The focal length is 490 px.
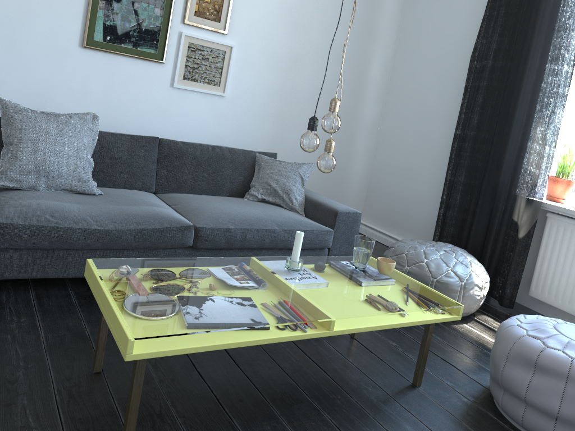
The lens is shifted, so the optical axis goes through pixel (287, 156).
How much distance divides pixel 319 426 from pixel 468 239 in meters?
2.33

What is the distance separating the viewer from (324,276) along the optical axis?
11.1 m

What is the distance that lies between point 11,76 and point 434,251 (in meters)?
2.87

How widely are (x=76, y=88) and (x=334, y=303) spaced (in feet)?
27.8

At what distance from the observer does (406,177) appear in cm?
444

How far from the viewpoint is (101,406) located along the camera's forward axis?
1.63m

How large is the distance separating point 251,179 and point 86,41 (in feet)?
4.79

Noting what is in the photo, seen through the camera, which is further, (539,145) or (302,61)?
(302,61)

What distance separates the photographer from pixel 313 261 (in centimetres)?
1189

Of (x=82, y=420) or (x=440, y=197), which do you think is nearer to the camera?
(x=82, y=420)

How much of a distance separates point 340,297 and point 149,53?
8.36m

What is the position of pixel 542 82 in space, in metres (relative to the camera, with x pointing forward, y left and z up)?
(3.34, -1.72, 0.50)

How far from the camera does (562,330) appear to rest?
2046 mm

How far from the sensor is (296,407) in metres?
1.83

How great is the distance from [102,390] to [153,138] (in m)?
1.84

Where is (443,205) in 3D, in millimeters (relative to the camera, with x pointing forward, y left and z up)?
(3902, -1230, -383)

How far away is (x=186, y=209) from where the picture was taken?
296 cm

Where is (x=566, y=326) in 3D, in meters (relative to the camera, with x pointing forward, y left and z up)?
(2.10, -1.18, -0.72)

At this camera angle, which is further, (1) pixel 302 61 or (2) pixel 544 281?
(1) pixel 302 61

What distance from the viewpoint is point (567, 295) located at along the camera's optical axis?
3201 millimetres

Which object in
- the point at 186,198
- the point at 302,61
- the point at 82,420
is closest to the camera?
the point at 82,420

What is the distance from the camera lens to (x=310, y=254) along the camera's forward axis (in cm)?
313

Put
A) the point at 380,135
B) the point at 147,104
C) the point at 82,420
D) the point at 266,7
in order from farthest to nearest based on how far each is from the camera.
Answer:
the point at 380,135, the point at 266,7, the point at 147,104, the point at 82,420
